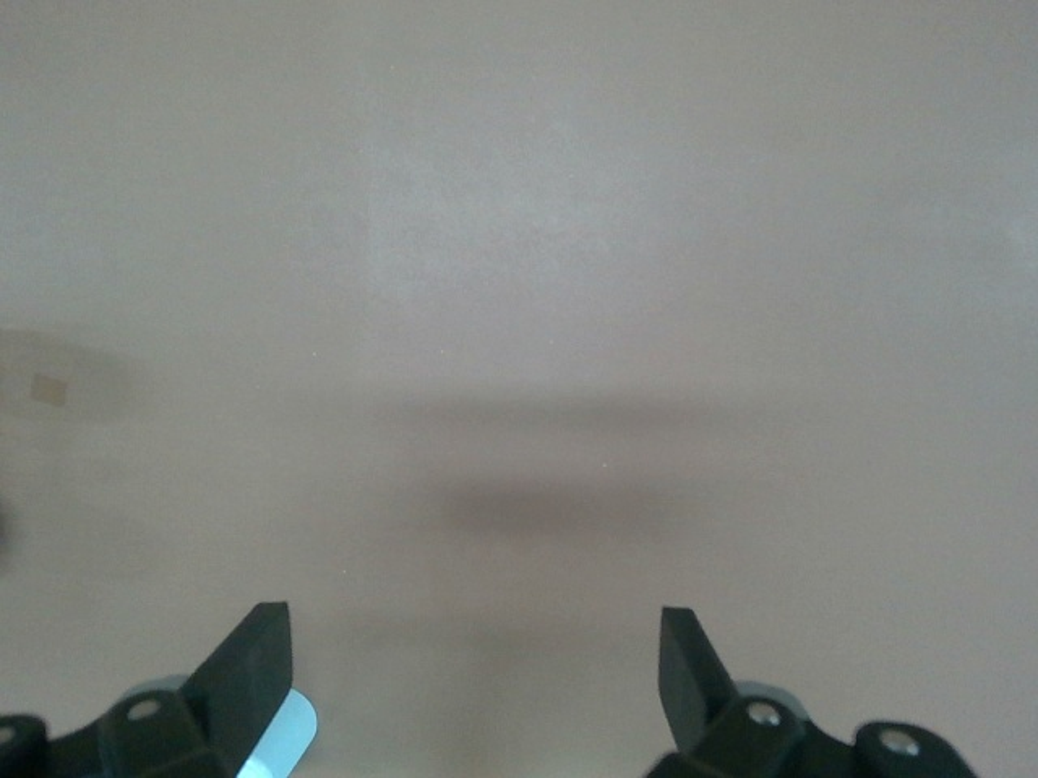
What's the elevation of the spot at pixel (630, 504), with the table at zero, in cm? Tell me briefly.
Its height is 0.0 cm.

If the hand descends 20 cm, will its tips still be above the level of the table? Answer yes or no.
yes

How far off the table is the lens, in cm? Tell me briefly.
It's 54.0 cm up.

